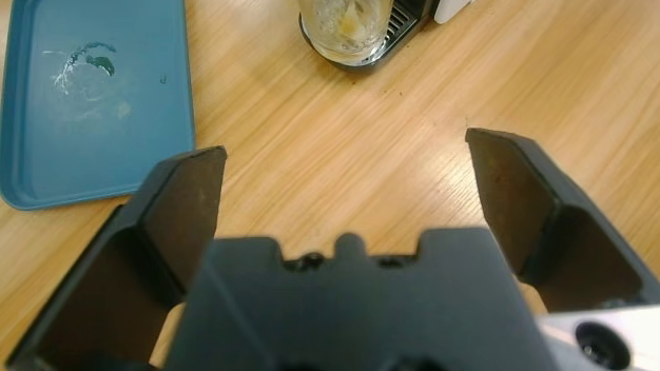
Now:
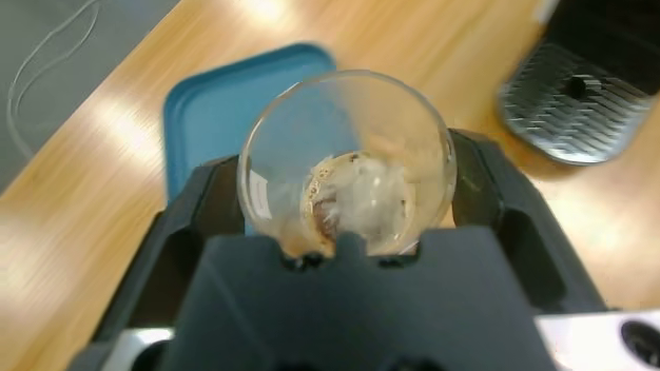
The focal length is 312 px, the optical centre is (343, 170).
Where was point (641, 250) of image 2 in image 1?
[394, 142]
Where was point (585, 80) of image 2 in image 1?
hidden
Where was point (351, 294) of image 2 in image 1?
on the gripper
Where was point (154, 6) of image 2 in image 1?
out of view
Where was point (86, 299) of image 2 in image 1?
out of view
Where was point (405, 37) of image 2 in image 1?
out of view
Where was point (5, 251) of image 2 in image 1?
out of view
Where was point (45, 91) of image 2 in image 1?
out of view
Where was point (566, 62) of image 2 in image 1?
out of view
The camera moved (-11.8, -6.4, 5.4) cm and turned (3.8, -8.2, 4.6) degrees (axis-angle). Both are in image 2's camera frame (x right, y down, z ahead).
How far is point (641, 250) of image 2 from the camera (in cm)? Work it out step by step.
In image 1: (394, 142)
Lens distortion: small
With the camera's turn undone = (394, 142) rotated by (-3.8, 8.2, -4.6) degrees = (439, 156)
Parallax in x = 439 - 641 = -202 px
Pixels from centre = 439 - 343 = 96 px
Depth = (focal length · move right - pixels from centre · move ahead) / parallax = (312 · (-11.8) - 96 · 5.4) / (-202) = (-3681.6 - 518.4) / (-202) = -4200 / (-202) = 20.8 cm
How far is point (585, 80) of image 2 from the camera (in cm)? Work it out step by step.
In image 1: hidden, so can't triangulate
Estimated depth ≈ 21.4 cm
